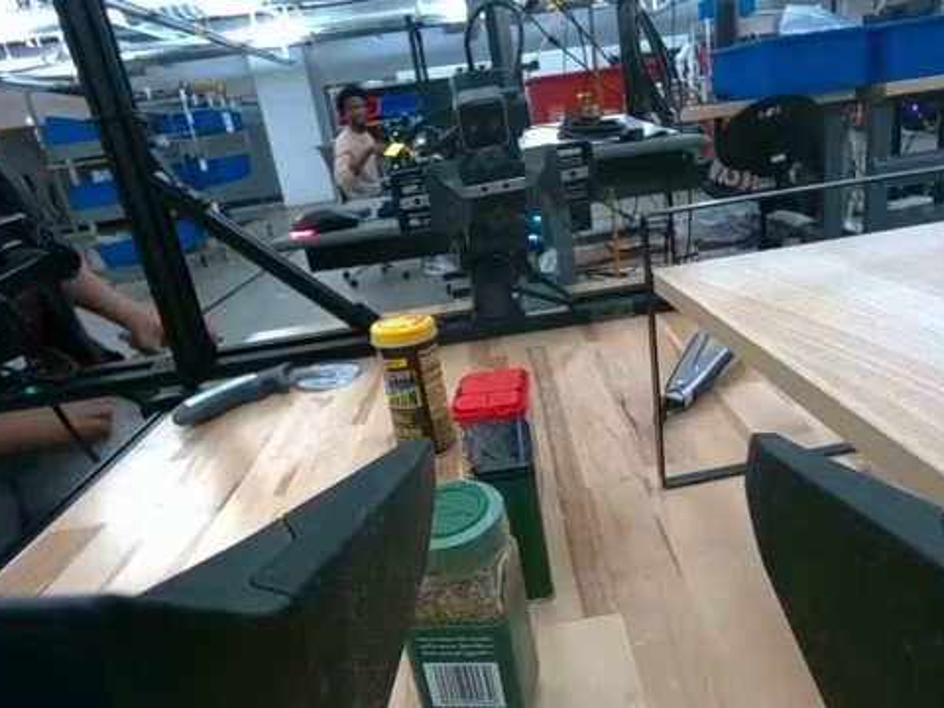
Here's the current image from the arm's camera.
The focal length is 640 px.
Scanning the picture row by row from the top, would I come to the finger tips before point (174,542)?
yes

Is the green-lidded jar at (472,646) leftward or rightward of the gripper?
left

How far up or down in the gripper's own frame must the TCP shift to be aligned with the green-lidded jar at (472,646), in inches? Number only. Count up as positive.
-5.0

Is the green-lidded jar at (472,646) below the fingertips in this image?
yes

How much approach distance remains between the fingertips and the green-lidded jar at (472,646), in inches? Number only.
3.4

